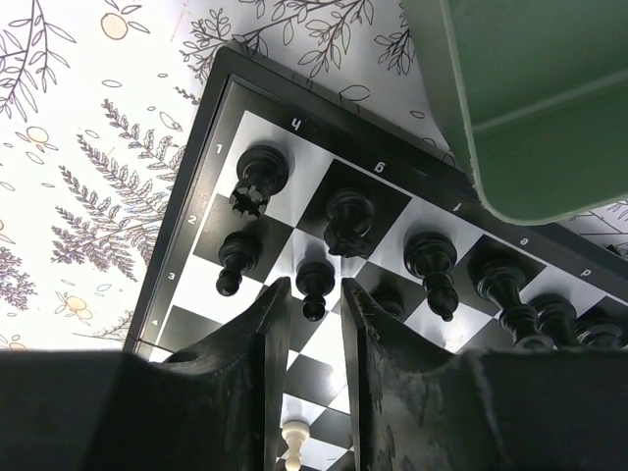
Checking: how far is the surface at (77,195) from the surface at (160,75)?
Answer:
roughly 68 millimeters
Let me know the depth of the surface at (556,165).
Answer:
roughly 103 millimeters
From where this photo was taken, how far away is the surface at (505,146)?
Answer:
roughly 121 millimeters
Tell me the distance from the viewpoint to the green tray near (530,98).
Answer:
roughly 130 millimeters
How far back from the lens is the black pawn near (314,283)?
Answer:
roughly 149 millimeters
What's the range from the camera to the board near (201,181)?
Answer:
roughly 137 millimeters
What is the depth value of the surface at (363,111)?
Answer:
roughly 137 millimeters
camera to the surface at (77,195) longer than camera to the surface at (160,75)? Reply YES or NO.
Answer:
YES
